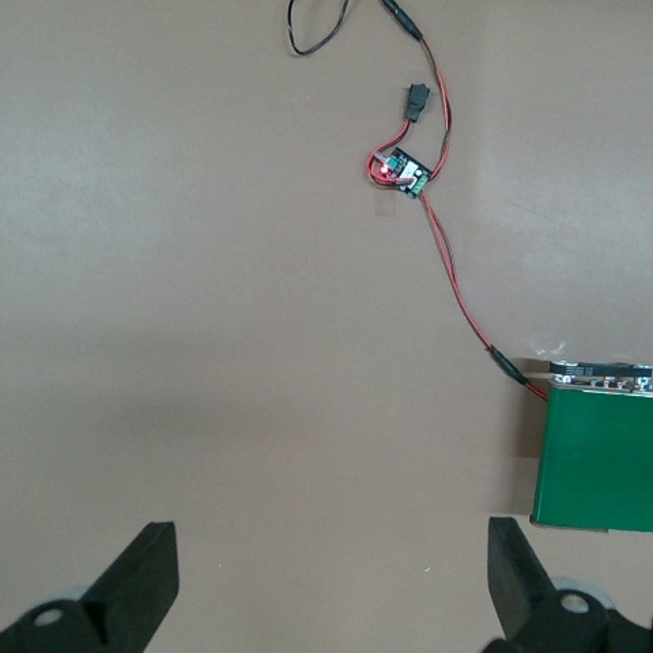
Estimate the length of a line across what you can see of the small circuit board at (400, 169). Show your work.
Actual span ≈ 5.0 cm
Edges: (387, 159), (424, 187)
Span in pixels = √((424 - 387)² + (187 - 159)²) = 46 px
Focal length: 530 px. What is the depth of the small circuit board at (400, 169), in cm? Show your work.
Distance from the camera = focal length × actual span / span in pixels = 530 × 5.0 / 46 = 57.6 cm
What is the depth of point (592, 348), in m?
0.610
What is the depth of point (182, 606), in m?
0.637
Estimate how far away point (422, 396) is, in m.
0.613
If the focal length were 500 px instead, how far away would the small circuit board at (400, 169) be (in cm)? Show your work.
Distance from the camera = focal length × actual span / span in pixels = 500 × 5.0 / 46 = 54.3 cm
